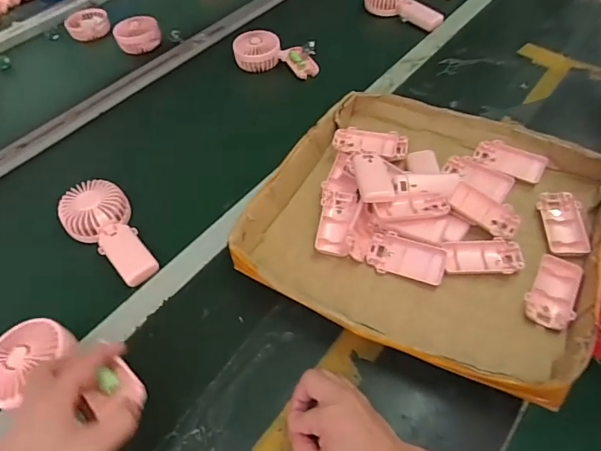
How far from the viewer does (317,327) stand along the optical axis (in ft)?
1.684

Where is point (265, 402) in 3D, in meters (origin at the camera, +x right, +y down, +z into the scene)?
(-0.037, 0.188, 0.474)

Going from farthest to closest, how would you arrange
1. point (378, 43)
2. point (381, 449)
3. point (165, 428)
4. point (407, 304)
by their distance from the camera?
point (378, 43) > point (407, 304) > point (165, 428) > point (381, 449)

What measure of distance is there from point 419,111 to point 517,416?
439mm

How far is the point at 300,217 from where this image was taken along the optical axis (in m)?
0.610

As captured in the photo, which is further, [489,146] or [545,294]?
[489,146]

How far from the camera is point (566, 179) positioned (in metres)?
0.614

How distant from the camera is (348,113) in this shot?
0.697 metres

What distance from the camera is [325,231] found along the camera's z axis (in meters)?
0.573

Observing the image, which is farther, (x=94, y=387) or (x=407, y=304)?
(x=407, y=304)

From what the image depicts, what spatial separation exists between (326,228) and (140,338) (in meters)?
0.259

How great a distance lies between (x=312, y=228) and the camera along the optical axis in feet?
1.948

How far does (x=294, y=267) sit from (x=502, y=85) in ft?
1.645

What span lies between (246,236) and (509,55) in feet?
1.983

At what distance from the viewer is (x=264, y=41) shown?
81.0cm

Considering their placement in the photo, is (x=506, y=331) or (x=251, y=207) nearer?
(x=506, y=331)

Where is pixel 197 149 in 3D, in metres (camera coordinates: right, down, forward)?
(-0.208, -0.153, 0.908)

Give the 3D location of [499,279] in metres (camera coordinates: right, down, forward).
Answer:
(0.241, 0.065, 0.528)

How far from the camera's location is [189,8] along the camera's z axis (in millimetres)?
1017

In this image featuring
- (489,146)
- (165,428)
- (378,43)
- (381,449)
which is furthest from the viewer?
(378,43)

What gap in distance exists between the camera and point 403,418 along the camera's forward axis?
453mm

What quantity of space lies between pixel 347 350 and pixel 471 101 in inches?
19.06

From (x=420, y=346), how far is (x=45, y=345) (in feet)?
1.284
